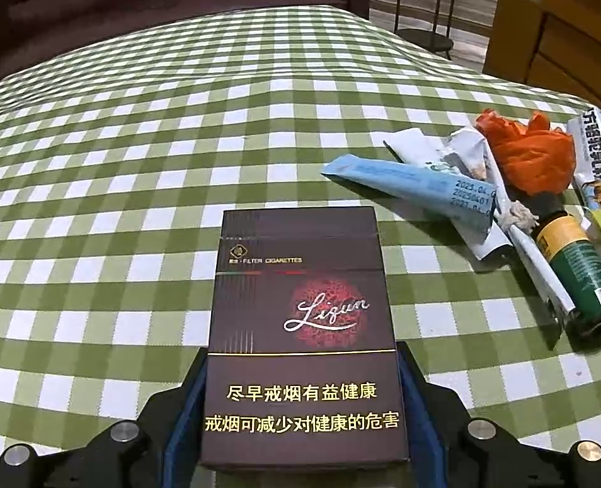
range to the dark cigarette pack at [300, 329]:
10.8 cm
the green-and-white checked tablecloth at [45, 215] camera depth:
17.5 cm
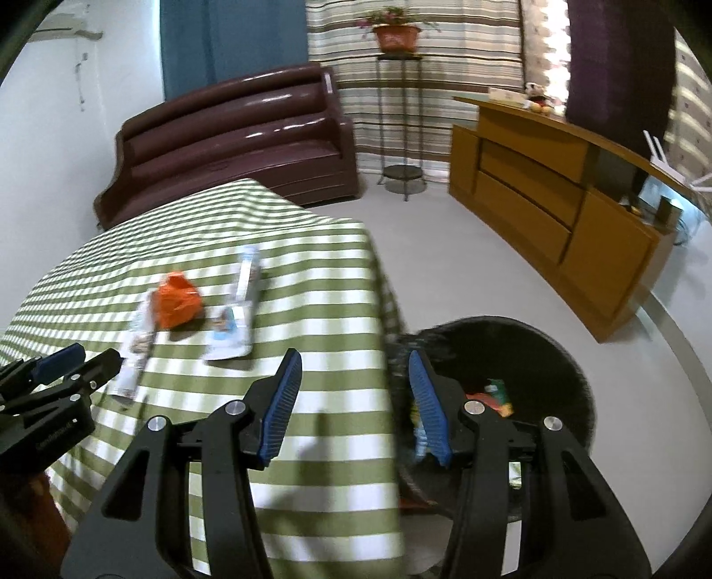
range to the black bin at [525, 356]:
26.8 cm
pixel [158, 302] camera depth:
18.1 cm
